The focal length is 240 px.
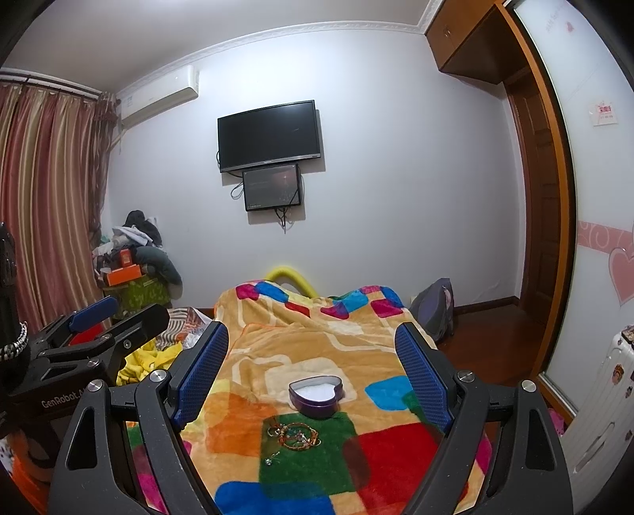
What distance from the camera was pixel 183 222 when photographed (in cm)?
174.2

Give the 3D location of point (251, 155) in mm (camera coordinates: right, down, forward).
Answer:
(-393, -727, 1532)

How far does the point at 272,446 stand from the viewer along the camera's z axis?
289 mm

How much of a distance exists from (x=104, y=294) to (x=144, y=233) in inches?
23.48

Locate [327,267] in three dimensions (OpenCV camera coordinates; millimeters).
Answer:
(127, 36, 1722)

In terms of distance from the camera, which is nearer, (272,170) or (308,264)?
(272,170)

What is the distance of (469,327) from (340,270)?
1093 mm

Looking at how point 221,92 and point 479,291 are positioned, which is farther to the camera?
point 479,291

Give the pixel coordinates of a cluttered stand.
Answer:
[134, 277]

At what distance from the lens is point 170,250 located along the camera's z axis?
1.801 metres

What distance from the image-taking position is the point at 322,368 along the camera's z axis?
51.0 cm

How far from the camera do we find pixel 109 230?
69.49 inches

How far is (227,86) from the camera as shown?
1.491 m

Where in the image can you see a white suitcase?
(598, 415)

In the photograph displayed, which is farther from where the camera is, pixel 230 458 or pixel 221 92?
pixel 221 92

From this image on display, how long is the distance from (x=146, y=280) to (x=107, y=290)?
0.358 m

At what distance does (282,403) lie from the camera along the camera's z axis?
398 millimetres

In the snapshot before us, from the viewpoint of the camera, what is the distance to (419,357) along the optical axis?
98 millimetres

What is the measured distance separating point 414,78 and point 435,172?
78.8 cm

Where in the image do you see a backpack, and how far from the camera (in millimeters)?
[434,312], 1406 millimeters
